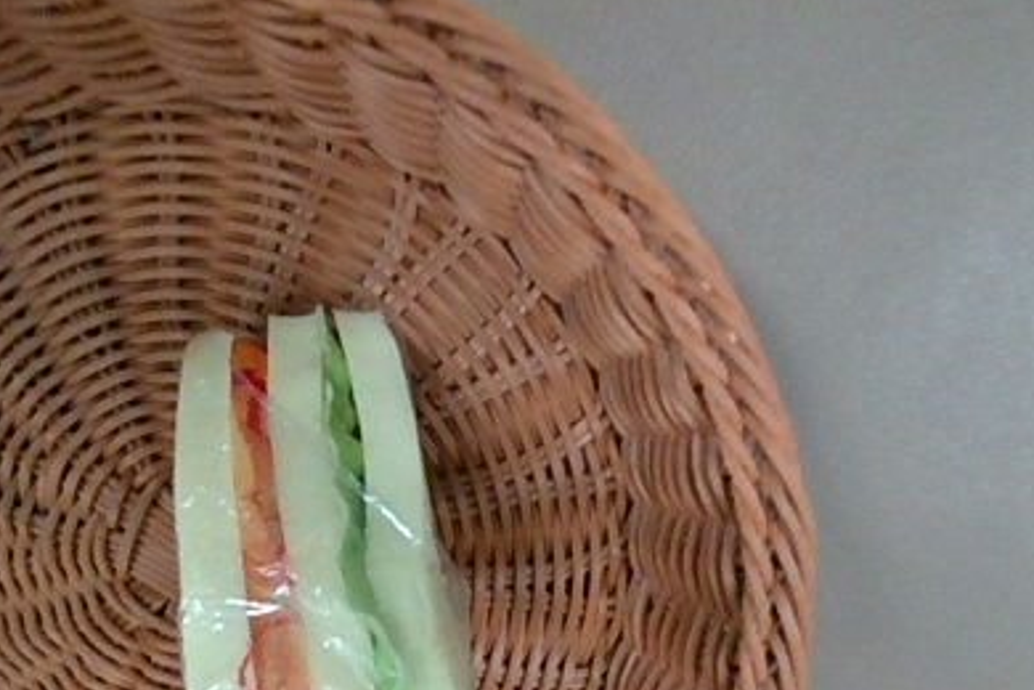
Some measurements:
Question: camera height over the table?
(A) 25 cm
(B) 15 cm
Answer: A

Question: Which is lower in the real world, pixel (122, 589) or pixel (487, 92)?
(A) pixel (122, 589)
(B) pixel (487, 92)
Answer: A

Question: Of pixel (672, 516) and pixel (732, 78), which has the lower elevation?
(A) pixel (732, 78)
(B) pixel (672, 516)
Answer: A

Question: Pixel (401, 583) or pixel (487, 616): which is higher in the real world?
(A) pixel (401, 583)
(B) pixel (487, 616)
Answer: A

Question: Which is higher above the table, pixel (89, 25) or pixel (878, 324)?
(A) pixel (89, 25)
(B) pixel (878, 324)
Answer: A

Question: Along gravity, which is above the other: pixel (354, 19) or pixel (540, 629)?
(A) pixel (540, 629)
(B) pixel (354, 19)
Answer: B

